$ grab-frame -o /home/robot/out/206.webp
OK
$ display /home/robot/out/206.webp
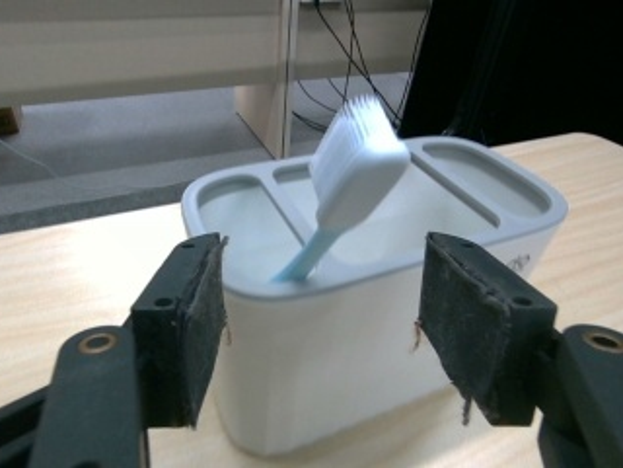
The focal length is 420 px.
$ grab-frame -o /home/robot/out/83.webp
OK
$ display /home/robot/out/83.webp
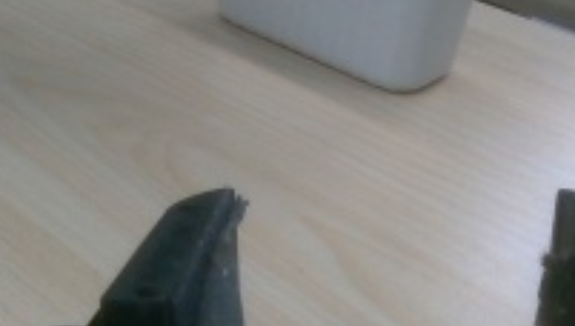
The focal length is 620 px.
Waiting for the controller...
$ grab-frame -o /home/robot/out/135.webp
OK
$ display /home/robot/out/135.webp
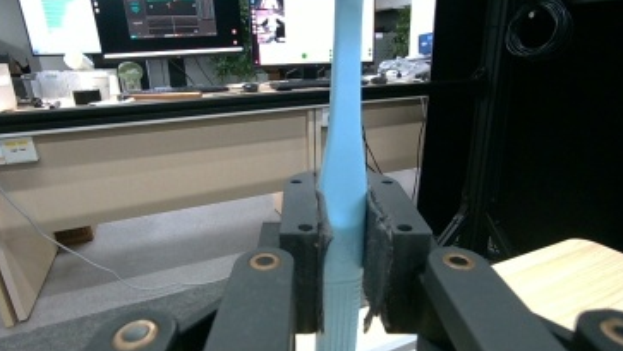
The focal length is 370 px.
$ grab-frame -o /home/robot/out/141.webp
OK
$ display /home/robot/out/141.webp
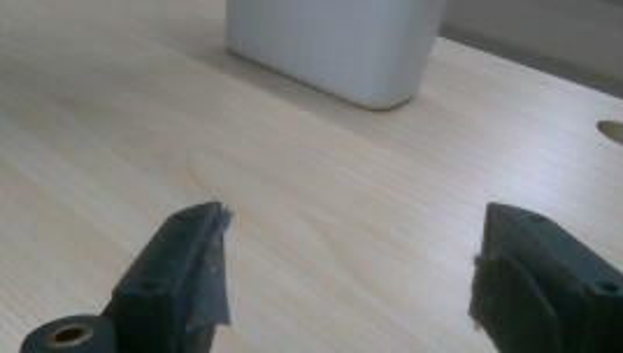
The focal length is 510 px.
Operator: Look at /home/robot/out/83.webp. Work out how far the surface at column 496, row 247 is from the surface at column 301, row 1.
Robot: 6.9 in
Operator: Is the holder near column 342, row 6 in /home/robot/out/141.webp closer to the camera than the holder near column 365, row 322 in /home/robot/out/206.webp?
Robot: nope
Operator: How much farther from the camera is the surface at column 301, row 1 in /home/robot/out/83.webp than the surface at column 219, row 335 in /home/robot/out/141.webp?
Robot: 6.8 in
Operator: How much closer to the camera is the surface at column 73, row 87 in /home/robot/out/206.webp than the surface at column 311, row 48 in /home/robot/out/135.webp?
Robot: 20.5 in
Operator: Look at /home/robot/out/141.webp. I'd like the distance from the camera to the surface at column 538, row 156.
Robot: 12.3 in
